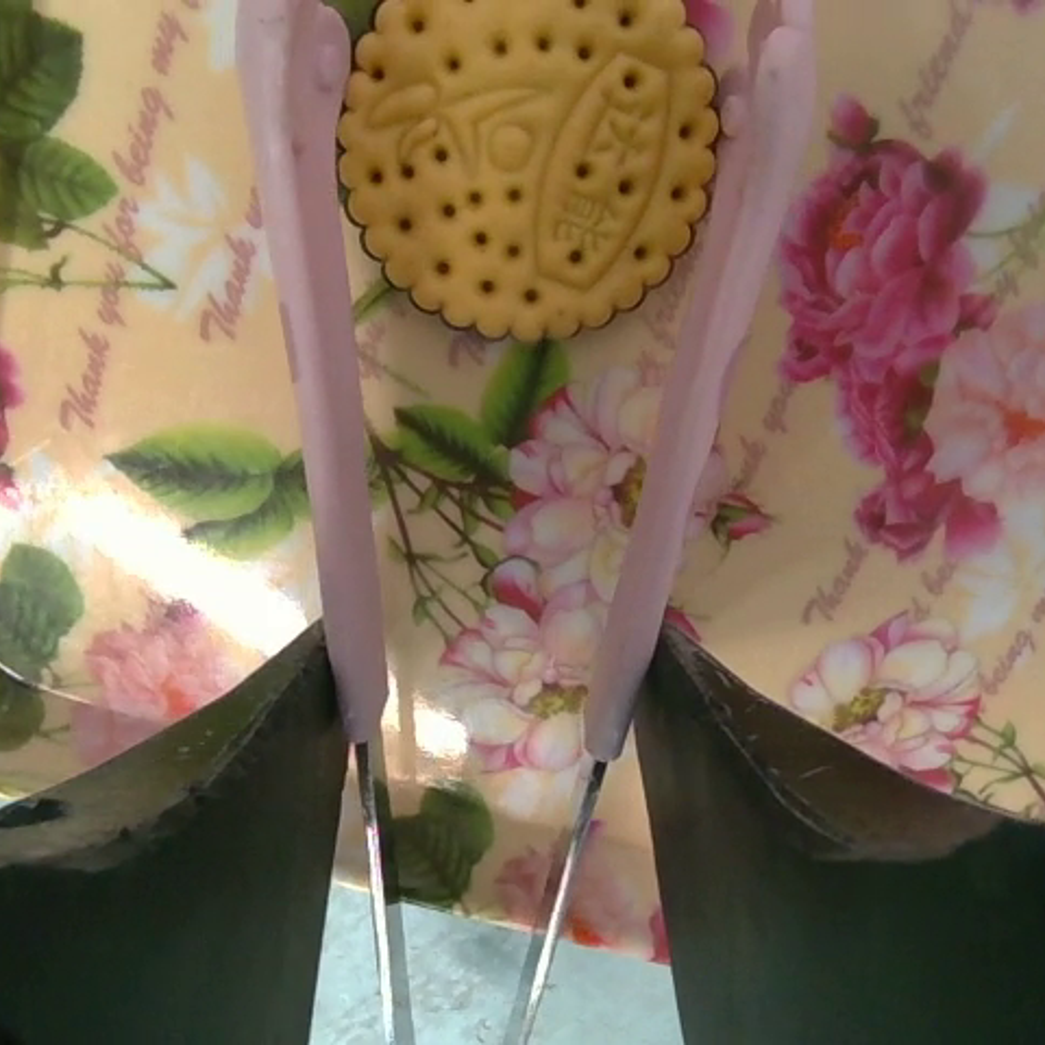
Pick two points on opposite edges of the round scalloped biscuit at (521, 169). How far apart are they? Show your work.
Real span ≈ 4.8 cm
Edges: (340, 169), (712, 169)
Span in the image = 712 − 340 = 372 px
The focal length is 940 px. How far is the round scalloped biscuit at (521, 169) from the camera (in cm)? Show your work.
Depth = focal length × real span / span in the image = 940 × 4.8 / 372 = 12.1 cm
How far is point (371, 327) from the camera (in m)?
0.134
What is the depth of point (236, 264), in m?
0.131
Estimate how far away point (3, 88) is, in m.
0.120
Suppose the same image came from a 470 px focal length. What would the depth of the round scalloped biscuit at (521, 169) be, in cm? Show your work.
Depth = focal length × real span / span in the image = 470 × 4.8 / 372 = 6.1 cm
